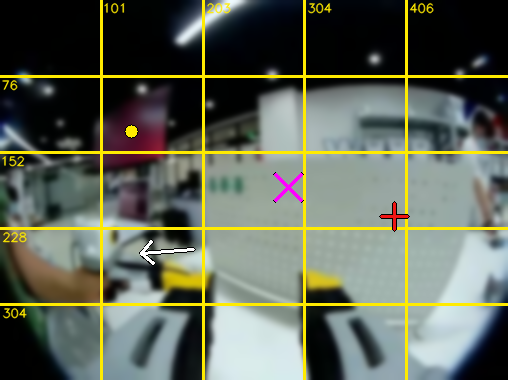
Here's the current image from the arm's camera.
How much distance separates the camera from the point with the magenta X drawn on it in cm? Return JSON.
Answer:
{"value_cm": 34.2}
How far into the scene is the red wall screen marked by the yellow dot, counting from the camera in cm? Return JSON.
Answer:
{"value_cm": 58.0}
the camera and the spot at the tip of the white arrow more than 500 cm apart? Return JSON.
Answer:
{"value": false}
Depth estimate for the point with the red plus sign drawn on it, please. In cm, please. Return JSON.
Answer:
{"value_cm": 22.0}
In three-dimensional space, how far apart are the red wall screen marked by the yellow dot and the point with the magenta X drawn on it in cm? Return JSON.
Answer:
{"value_cm": 75.0}
